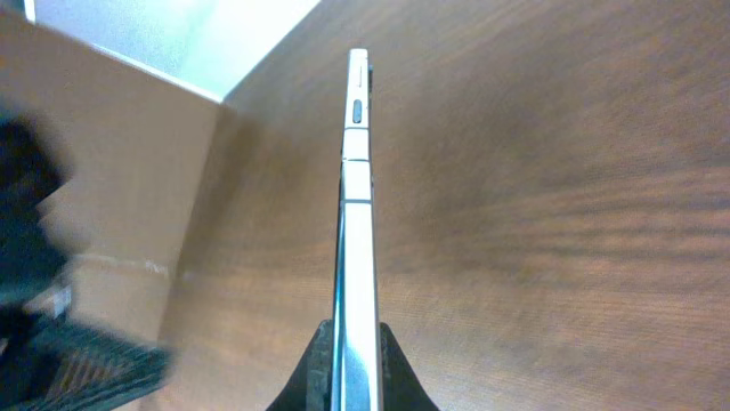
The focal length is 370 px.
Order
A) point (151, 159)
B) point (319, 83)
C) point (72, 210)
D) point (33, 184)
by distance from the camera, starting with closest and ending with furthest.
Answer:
point (33, 184) → point (319, 83) → point (72, 210) → point (151, 159)

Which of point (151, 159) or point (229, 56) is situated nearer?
point (229, 56)

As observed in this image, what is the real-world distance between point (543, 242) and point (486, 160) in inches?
2.72

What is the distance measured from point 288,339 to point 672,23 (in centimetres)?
36.7

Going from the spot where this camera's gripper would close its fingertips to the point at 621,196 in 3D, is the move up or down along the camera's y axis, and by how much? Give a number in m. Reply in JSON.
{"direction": "up", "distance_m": 0.038}

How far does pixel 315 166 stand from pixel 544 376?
0.31 meters

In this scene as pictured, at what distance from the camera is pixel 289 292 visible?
38.9cm

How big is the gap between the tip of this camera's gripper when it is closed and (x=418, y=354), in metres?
0.16

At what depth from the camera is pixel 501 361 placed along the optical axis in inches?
7.80

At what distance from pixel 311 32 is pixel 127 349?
1.689 ft

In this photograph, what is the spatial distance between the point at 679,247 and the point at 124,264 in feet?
2.75

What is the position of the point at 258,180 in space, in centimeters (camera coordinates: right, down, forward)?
(-15.4, -3.5, 55.3)

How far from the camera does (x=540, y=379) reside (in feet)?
0.59

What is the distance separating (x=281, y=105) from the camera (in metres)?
0.57

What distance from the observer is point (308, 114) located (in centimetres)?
48.7

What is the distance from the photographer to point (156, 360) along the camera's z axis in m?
0.18

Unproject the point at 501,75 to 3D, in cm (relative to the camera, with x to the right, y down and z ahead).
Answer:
(9.7, -8.9, 25.7)

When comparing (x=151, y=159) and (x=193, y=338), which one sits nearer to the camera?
(x=193, y=338)

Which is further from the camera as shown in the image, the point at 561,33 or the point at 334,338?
the point at 561,33

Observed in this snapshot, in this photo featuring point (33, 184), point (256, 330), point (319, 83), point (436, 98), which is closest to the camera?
point (33, 184)

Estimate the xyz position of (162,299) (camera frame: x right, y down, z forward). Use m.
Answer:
(-0.410, 0.196, 0.757)

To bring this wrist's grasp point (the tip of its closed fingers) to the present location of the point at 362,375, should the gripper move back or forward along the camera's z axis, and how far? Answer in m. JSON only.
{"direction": "back", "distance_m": 0.027}

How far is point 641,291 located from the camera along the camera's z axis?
16.0cm

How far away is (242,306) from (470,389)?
339 millimetres

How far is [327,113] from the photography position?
17.51 inches

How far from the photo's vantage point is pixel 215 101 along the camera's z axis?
883mm

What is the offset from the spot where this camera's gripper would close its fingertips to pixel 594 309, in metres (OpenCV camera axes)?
(0.109, 0.014, 0.077)
